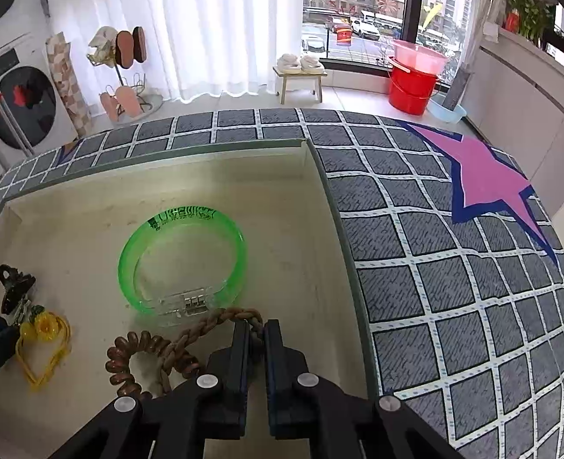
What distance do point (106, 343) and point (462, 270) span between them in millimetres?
226

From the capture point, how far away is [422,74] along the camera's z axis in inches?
48.33

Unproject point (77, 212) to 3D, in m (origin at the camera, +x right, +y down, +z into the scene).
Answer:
(-0.166, -0.019, 0.171)

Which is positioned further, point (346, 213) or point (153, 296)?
point (346, 213)

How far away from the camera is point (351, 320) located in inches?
4.26

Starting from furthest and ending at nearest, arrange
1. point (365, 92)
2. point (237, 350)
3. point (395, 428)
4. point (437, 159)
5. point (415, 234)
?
point (365, 92) → point (437, 159) → point (415, 234) → point (237, 350) → point (395, 428)

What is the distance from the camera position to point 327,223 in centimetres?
14.3

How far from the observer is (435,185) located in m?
0.203

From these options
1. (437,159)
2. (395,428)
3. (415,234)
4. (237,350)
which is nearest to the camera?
(395,428)

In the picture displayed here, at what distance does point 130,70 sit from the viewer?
1279 mm

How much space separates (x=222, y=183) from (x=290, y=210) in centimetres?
5.1

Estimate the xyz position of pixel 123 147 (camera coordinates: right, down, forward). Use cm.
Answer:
(-15.9, -9.0, 23.1)

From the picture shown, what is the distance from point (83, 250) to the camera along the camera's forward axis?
0.150m

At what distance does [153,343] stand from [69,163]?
25.1 centimetres

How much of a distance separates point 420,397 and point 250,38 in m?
1.692

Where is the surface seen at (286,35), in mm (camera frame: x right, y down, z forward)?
(63, -1148, 1270)

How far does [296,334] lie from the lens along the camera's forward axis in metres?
0.125

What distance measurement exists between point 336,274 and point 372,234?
55 mm

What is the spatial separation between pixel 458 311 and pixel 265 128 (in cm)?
21.8

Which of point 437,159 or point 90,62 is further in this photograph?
point 90,62

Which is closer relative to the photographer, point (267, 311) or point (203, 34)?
point (267, 311)

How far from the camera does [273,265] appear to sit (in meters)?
0.149

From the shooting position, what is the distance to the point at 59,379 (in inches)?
3.69
